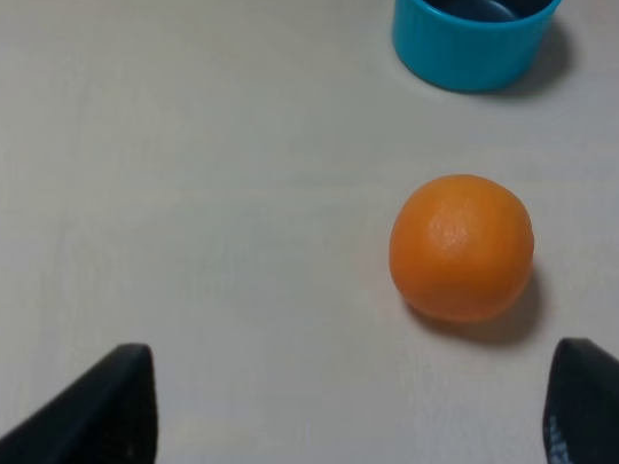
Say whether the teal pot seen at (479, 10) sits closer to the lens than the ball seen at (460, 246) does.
No.
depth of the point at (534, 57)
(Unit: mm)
Somewhere near 477 mm.
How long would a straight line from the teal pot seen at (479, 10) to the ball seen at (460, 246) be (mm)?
~231 mm
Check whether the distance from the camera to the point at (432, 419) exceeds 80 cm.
No.
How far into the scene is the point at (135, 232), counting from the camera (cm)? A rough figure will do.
The camera is 42 cm from the point at (135, 232).
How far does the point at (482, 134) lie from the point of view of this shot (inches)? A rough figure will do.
Approximately 18 in.
